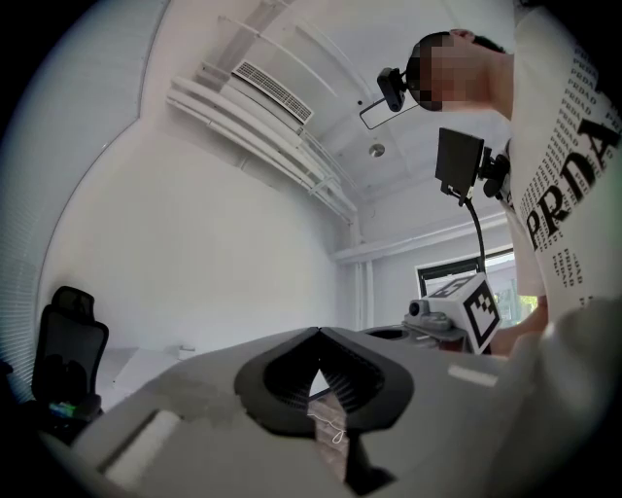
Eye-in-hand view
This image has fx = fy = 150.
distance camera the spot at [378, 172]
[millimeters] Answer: 2230
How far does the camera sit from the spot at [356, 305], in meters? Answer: 2.102
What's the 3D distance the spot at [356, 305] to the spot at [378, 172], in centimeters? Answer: 223.5
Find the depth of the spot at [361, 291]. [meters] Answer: 2.144
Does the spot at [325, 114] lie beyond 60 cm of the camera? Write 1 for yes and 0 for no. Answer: 1
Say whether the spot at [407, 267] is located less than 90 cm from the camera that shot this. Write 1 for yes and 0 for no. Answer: 0
